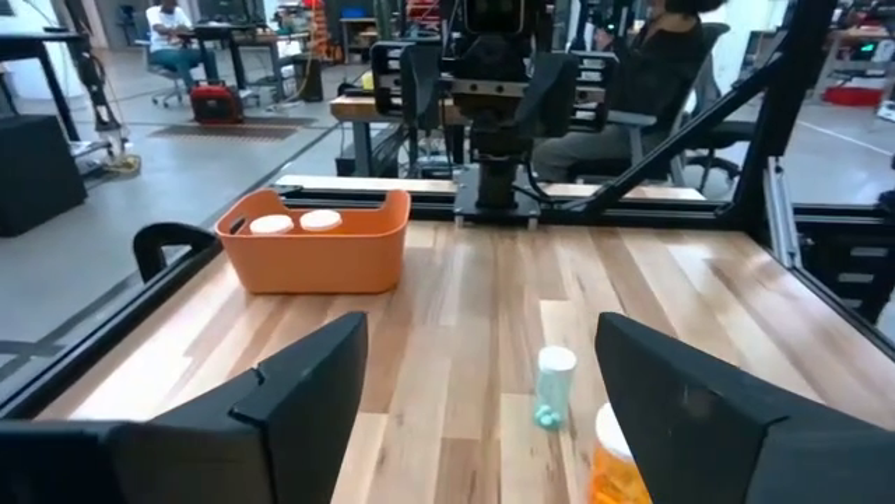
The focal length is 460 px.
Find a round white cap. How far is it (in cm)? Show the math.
Pixel: (610, 436)
Edge pixels: (599, 411), (620, 460)
Size in pixels = √((620 − 599)² + (460 − 411)²) = 53 px
True size ≈ 2.9 cm
Distance from the camera = focal length × true size / size in pixels = 460 × 2.9 / 53 = 25.2 cm
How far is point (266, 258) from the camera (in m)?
0.47
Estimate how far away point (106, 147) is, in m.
3.45
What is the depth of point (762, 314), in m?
0.47
